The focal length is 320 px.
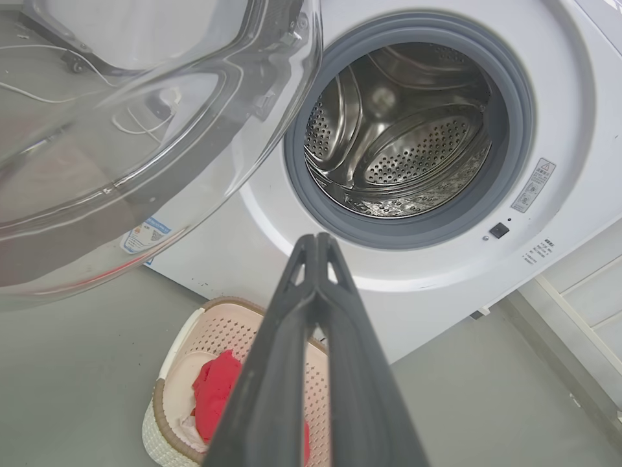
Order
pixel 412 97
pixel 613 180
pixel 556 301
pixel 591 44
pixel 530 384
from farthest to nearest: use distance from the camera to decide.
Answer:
pixel 556 301 > pixel 530 384 > pixel 412 97 > pixel 613 180 > pixel 591 44

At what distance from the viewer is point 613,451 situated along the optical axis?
1.267m

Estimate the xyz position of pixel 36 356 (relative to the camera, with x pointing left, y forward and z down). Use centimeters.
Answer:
(40.7, 47.1, 18.2)

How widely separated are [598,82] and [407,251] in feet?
1.123

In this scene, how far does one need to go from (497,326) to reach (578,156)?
1294 mm

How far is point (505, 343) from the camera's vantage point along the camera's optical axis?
4.551 feet

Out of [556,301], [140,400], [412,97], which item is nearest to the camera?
[140,400]

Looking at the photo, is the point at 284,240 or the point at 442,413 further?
the point at 442,413

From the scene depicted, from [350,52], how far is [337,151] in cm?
47.2

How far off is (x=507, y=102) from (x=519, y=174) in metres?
0.110

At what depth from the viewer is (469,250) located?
1.727ft

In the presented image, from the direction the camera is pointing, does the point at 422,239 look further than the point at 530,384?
No

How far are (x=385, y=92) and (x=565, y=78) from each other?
1.478 feet

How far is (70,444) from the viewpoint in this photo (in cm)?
42.8

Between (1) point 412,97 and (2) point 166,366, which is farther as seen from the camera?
(1) point 412,97

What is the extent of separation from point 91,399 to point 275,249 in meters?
0.352

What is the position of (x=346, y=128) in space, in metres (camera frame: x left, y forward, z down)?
(-0.094, 0.823, -0.276)

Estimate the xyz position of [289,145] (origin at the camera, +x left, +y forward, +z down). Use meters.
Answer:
(0.033, 0.476, -0.133)

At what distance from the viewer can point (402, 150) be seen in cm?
82.9

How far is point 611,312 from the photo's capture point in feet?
4.849

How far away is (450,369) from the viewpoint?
1.029 metres

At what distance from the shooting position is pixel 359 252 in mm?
560

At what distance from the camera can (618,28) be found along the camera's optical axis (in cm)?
32.2
